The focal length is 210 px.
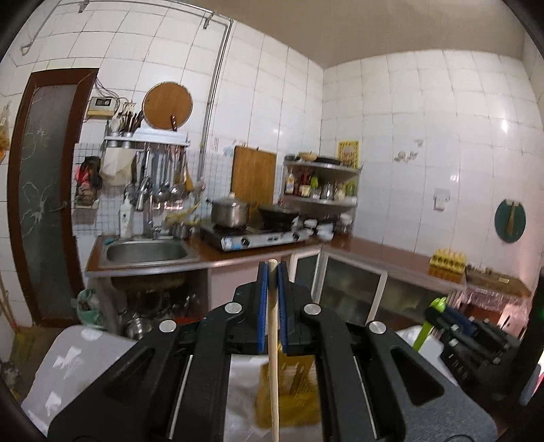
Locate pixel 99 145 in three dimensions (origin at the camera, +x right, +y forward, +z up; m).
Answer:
(-1.099, 0.943, 0.451)

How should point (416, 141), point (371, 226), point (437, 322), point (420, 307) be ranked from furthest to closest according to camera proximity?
point (371, 226), point (416, 141), point (420, 307), point (437, 322)

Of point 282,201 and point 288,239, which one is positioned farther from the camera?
point 282,201

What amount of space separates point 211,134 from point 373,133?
1.496 meters

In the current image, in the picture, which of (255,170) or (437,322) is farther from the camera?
(255,170)

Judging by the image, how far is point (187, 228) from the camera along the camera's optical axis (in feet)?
4.393

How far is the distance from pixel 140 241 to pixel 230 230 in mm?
584

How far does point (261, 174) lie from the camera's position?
5.923 feet

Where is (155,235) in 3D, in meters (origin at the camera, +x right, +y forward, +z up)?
(-0.767, 1.237, -0.127)

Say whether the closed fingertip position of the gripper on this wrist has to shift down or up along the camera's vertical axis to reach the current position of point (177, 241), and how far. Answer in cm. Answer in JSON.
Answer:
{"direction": "down", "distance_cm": 12.4}

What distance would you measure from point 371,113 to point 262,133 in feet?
3.680

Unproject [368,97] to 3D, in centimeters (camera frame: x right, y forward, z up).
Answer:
(100.0, 175.9, 123.9)

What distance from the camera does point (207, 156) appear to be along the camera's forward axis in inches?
58.14

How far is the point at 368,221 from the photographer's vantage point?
1867 millimetres

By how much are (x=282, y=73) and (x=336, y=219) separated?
1601mm

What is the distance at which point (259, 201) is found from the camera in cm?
183.0

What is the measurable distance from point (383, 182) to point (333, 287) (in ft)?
3.442

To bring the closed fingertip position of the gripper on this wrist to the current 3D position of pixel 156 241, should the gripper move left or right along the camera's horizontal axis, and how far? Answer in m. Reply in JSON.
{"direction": "left", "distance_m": 0.713}

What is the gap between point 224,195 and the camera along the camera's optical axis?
5.330ft

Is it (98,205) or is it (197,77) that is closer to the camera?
(98,205)

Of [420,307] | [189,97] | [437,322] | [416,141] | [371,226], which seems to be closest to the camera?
[437,322]

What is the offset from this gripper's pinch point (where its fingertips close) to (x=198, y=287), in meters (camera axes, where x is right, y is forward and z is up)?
(-0.422, 0.983, -0.372)

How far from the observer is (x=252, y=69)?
155.8cm

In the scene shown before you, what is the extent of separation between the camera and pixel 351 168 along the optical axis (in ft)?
6.087

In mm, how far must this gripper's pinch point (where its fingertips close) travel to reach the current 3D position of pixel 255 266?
1161

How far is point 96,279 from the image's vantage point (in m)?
0.631

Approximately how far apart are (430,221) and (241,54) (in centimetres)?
218.0
